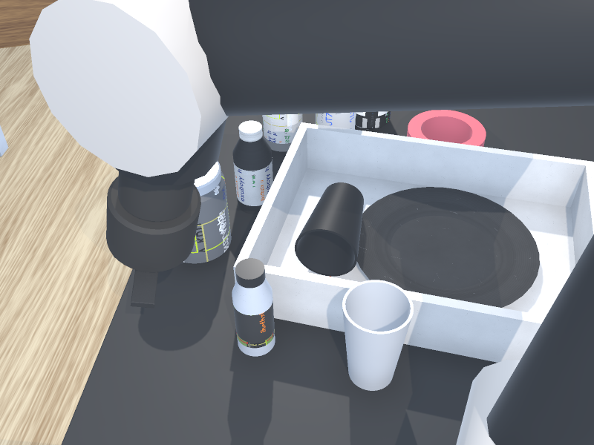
Query: Work out which of the cup at 335,219 and the spot at 373,106 is closer to the camera.
Result: The cup at 335,219 and the spot at 373,106 differ in depth, and the closer of them is the spot at 373,106.
Query: which one is more distant the spot at 269,95 or the bottle at 252,167
Result: Measured from the camera, the farther of the spot at 269,95 and the bottle at 252,167 is the bottle at 252,167.
Query: How far is the cup at 335,219 located from the bottle at 252,167? No need to be exact.
Result: The actual distance between the cup at 335,219 and the bottle at 252,167 is close to 6 inches.
Query: Please tell me whether the spot at 526,289 or the spot at 402,121 is farther from the camera.
Result: Comparing the spot at 526,289 with the spot at 402,121, the object at greater depth is the spot at 402,121.
Query: Compare the spot at 446,138 with the spot at 439,228: which one is closer to the camera?
Result: Of the spot at 446,138 and the spot at 439,228, the one in front from the camera's view is the spot at 439,228.
